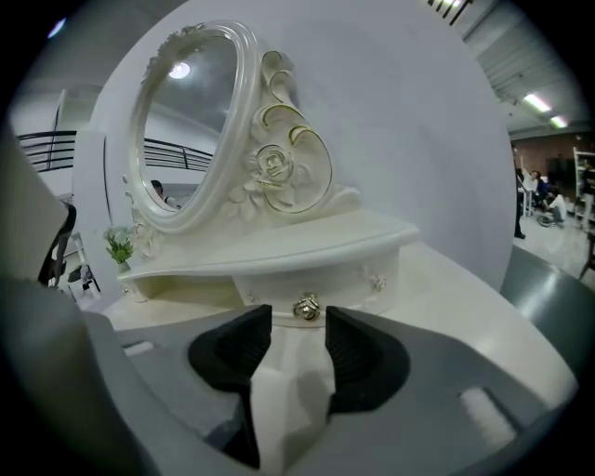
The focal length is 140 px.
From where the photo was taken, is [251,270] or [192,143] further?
[192,143]

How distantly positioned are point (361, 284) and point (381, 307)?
0.044 metres

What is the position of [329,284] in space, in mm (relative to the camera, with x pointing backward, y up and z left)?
(-115, -41, -26)

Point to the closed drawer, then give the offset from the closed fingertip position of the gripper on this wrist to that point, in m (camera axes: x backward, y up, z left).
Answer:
(270, 285), offset (-0.022, 0.006, 0.021)

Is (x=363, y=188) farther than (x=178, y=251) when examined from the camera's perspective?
No

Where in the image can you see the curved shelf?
[280,246]

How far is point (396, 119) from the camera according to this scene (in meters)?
0.171

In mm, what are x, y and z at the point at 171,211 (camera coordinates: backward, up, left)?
(-300, 68, 345)

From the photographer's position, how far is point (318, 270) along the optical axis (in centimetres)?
11.2

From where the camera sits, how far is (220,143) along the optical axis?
20.1cm

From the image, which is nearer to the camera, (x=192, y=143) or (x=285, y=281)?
(x=285, y=281)

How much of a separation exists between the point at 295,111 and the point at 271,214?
174mm

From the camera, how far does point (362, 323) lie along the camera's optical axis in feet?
0.234

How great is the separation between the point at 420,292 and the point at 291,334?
0.158 meters

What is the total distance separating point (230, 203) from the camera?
0.801 feet

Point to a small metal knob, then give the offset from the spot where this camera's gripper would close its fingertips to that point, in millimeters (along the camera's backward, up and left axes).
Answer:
(307,305), offset (-16, -11, -15)

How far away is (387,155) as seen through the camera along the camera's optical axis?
193 mm

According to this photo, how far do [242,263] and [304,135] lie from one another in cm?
19.9

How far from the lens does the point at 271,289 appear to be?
0.423 feet

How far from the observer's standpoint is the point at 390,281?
0.115m
